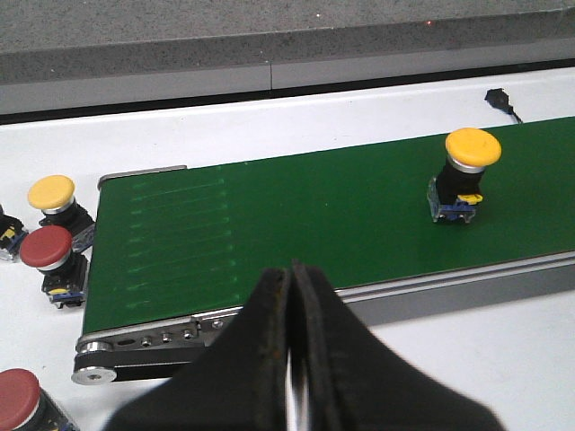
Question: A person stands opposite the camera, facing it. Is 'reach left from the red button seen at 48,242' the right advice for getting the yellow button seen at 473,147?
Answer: yes

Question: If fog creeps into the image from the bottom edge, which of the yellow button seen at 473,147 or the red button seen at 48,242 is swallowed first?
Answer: the red button

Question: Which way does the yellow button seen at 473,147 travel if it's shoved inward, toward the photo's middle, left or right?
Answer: left

